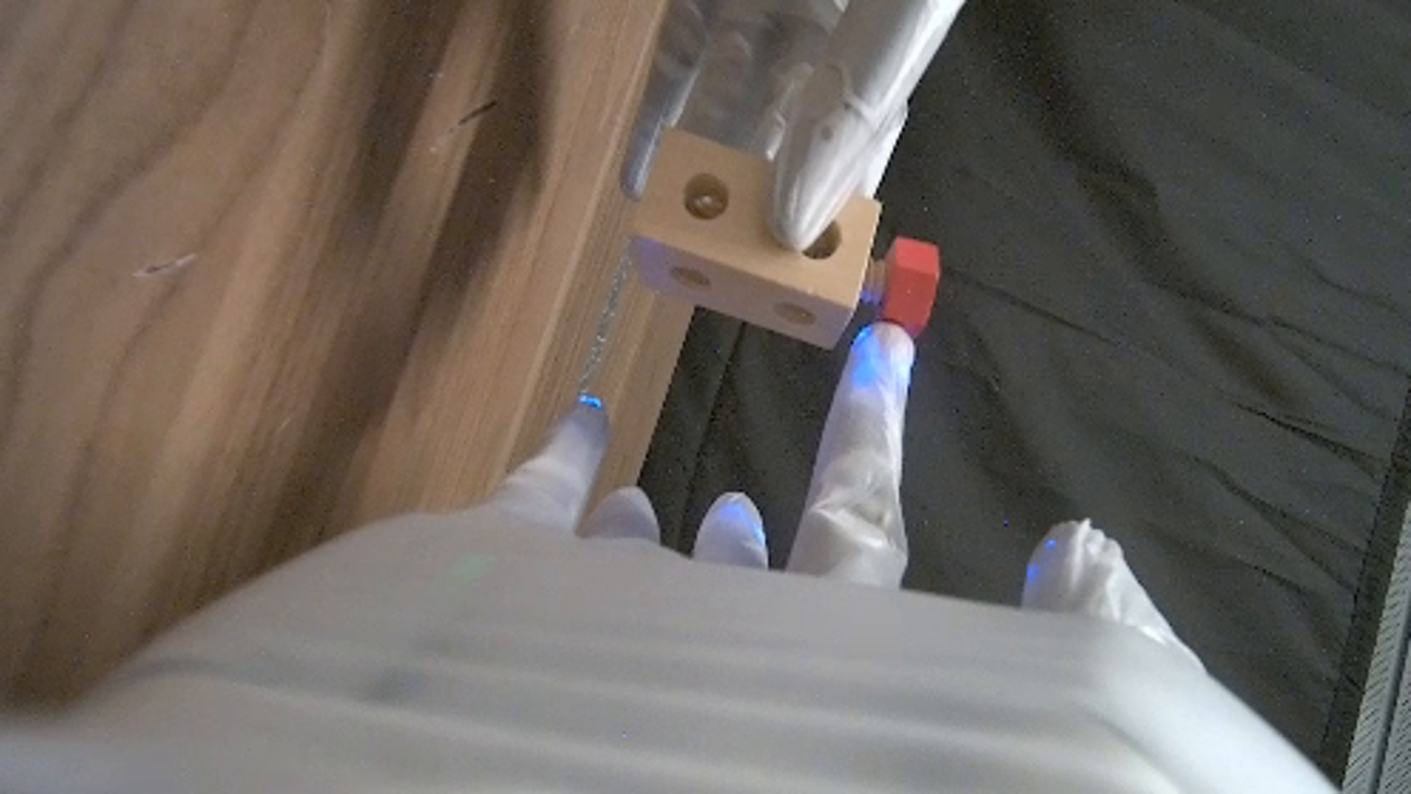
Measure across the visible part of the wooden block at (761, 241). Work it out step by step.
Real size ≈ 5.8 cm
Edges: (640, 200), (863, 277)
Size in pixels = √((863 − 640)² + (277 − 200)²) = 236 px
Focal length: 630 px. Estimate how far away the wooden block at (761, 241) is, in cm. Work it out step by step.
Distance from the camera = focal length × real size ÷ size in pixels = 630 × 5.8 ÷ 236 = 15.5 cm
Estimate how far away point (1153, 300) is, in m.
0.70
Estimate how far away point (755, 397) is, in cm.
66.3
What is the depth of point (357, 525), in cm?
21.9
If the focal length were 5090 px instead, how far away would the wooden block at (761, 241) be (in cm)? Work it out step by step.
Distance from the camera = focal length × real size ÷ size in pixels = 5090 × 5.8 ÷ 236 = 125.1 cm
